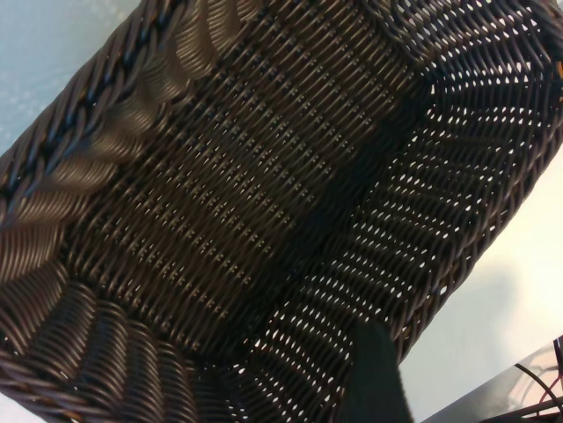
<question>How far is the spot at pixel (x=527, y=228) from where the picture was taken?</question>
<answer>32.1 centimeters</answer>
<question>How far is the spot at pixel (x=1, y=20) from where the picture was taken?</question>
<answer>19.1 centimeters</answer>
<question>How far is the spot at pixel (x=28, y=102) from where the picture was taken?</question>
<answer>20.2 centimeters</answer>
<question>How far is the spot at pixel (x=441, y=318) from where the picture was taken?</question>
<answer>31.0 centimeters</answer>
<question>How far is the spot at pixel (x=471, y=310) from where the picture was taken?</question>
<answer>31.7 centimeters</answer>
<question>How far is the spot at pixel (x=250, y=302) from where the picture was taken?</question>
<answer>25.4 centimeters</answer>
